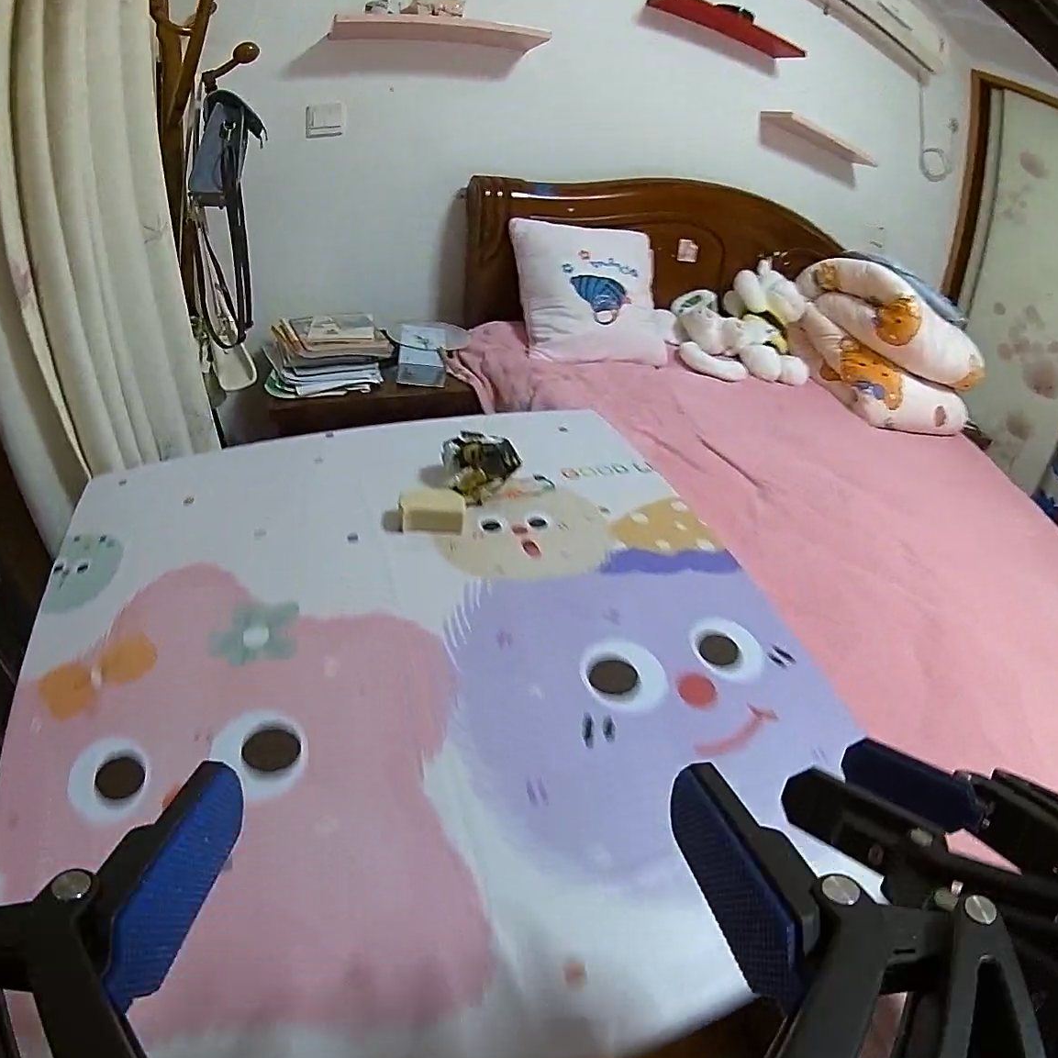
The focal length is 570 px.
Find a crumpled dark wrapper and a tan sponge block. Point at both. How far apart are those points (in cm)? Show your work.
Crumpled dark wrapper: pixel (481, 461), depth ~ 51.8 cm
Tan sponge block: pixel (432, 514), depth ~ 50.8 cm
Difference across the image ~ 7.0 cm
Depth difference = 51.8 - 50.8 = 1.0 cm
Straight-line distance = sqrt(difference across the image**2 + depth difference**2) = sqrt(7.0**2 + 1.0**2) = 7.1 cm
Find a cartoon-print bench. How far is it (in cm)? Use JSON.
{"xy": [360, 912], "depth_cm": 28.2}
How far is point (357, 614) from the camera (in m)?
0.44
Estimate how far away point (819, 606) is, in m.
0.66
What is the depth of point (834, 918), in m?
0.06
